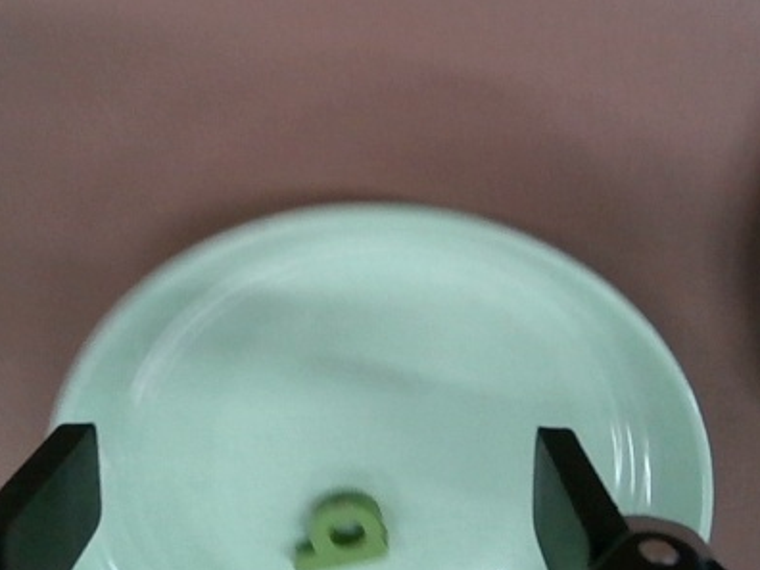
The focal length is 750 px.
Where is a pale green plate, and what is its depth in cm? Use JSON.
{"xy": [384, 352], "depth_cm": 22.9}
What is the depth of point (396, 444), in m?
0.239
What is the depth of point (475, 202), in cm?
22.1
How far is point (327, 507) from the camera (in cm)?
23.9
